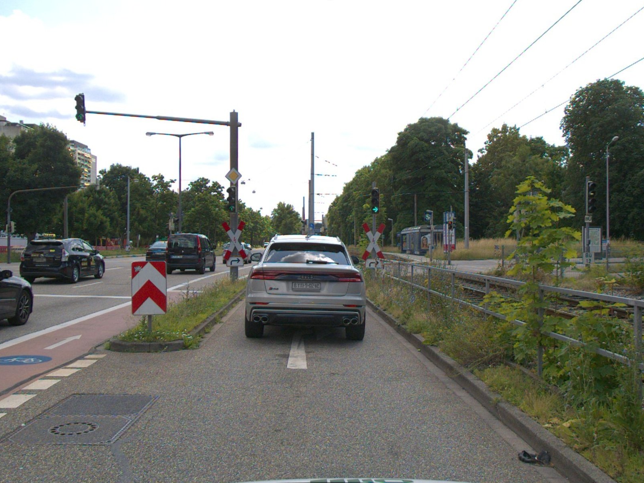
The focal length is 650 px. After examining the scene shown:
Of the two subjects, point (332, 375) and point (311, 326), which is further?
point (311, 326)

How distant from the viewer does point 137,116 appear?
72.2 feet

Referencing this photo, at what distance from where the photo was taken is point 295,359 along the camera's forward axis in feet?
28.7

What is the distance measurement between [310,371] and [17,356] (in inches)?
155

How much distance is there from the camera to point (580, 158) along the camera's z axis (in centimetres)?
7064

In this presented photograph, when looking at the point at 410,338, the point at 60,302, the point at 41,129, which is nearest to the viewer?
the point at 410,338

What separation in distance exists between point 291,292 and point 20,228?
186 feet

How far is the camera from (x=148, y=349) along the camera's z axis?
9248 millimetres

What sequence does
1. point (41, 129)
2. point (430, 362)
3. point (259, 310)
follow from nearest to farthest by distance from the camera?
1. point (430, 362)
2. point (259, 310)
3. point (41, 129)

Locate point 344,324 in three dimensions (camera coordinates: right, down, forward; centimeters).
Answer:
(34, 120, 994)

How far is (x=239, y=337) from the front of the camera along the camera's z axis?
10665 millimetres

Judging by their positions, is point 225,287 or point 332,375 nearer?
point 332,375

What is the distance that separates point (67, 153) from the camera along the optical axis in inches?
2356

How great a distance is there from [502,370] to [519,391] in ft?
2.94

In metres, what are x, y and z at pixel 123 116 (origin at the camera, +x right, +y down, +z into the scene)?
(-6.73, -4.04, 22.02)

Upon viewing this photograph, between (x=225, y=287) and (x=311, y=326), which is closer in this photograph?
(x=311, y=326)

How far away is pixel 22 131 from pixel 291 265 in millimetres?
59719

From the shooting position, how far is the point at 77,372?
751cm

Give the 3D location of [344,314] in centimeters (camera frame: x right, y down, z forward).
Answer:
(35, 105, 990)

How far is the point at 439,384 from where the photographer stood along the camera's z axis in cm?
733

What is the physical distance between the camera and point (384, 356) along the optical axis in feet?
30.0

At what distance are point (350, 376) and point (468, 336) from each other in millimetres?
1434

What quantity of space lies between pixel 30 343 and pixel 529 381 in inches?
276
